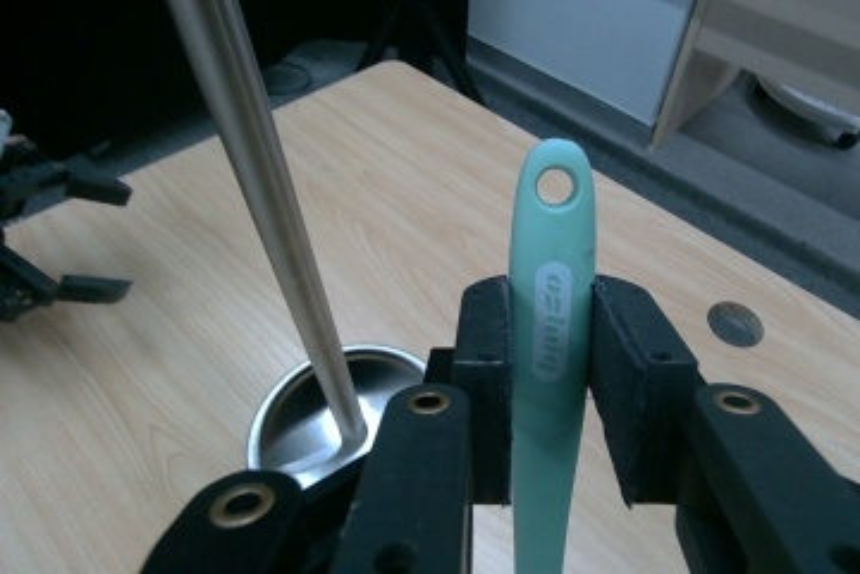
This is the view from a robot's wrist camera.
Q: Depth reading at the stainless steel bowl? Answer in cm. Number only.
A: 36.8
